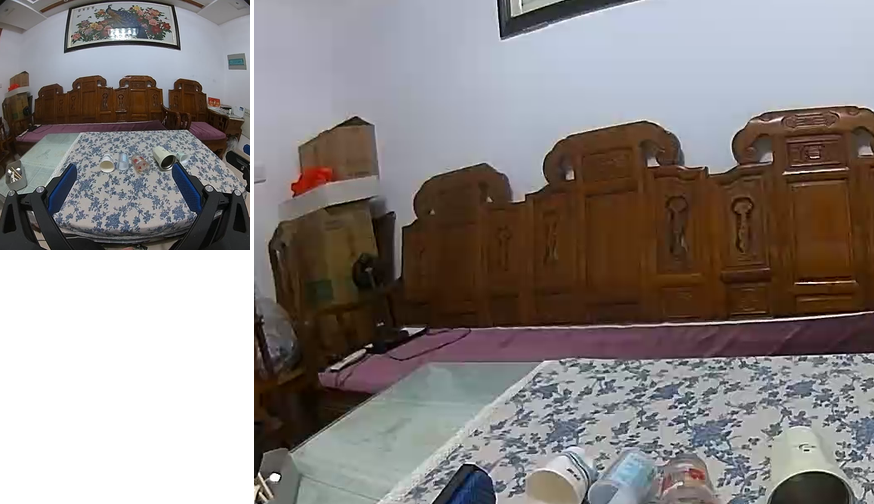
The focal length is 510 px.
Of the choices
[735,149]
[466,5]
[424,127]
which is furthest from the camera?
[424,127]

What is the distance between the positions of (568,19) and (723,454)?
1.693 metres

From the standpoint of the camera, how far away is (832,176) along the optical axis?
4.646ft

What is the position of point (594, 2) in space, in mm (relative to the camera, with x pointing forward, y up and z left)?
(1763, 927, -60)

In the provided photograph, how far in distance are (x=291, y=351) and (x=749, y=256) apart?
1.801 meters

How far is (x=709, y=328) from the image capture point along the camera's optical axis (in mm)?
1454

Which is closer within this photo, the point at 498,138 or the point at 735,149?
the point at 735,149

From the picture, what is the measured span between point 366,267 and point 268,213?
2.439ft

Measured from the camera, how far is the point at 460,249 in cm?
214.0

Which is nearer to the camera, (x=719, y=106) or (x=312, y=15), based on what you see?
(x=719, y=106)

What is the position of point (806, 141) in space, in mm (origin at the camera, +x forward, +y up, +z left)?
(1457, 371, -736)

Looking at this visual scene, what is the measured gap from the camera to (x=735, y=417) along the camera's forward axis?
0.702 m

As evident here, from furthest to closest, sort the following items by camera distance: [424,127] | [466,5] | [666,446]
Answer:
[424,127]
[466,5]
[666,446]

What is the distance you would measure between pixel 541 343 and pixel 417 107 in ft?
4.270

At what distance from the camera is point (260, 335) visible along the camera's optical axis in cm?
134.1

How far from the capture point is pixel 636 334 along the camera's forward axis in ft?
5.085

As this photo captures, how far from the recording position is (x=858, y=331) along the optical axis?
1.187 m

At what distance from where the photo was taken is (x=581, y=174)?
6.091 ft

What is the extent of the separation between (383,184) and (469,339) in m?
1.025

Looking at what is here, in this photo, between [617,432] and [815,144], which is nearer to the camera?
[617,432]

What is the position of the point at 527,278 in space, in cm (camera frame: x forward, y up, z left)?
(196.5, -9.7, 14.3)

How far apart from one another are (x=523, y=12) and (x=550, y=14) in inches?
4.97

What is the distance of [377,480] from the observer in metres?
0.734
